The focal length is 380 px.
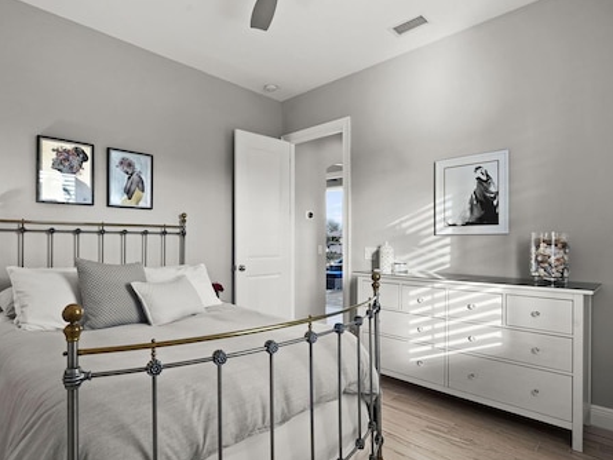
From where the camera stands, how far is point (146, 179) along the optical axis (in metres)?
3.31

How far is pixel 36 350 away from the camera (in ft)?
5.17

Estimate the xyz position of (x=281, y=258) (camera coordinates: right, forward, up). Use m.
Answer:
(-0.30, 4.35, -0.33)

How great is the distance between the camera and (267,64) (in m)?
3.76

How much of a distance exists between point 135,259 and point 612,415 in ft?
11.9

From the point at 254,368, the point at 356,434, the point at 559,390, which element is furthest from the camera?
the point at 559,390

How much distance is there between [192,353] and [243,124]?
313 cm

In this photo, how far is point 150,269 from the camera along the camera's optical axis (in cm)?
280

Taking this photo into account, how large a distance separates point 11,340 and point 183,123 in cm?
250

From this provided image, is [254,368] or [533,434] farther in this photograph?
[533,434]

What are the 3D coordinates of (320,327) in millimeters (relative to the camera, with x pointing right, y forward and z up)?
(65, 2088, -531)

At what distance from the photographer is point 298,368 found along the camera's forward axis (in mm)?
1648

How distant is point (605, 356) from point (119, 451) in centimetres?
300

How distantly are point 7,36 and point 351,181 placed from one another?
3108 millimetres

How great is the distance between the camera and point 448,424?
267 cm

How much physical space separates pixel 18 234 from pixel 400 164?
3.22 m

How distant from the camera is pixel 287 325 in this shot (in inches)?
60.7

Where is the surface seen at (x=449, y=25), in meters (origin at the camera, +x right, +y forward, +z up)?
(1.12, 3.28, 1.63)

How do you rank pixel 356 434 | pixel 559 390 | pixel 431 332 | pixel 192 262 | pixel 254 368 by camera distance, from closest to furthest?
pixel 254 368 → pixel 356 434 → pixel 559 390 → pixel 431 332 → pixel 192 262

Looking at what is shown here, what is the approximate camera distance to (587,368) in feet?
8.38

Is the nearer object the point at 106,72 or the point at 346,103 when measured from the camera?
the point at 106,72

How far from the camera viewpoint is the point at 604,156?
2770 mm

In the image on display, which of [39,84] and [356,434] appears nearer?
[356,434]
